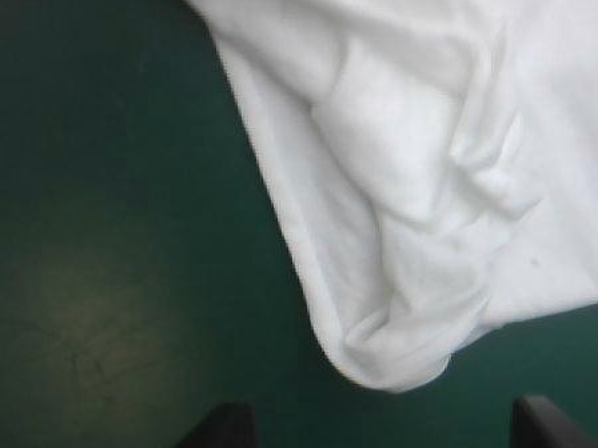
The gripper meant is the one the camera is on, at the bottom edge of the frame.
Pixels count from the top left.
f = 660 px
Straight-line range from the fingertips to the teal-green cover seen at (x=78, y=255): 14 cm.
